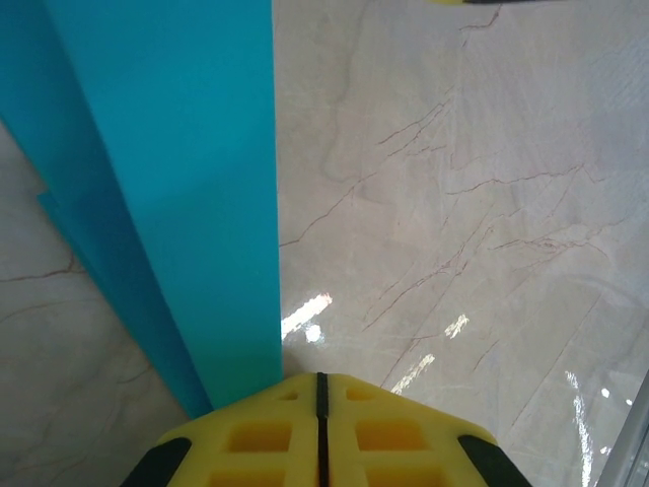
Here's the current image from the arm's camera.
Which way, up or down in the wrist camera picture, should the jaws move so they point straight at the paper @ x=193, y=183? Answer: up
what's the side-to-side gap from the fingers to the paper
(in inches) Roughly is fine. Answer: 1 in left
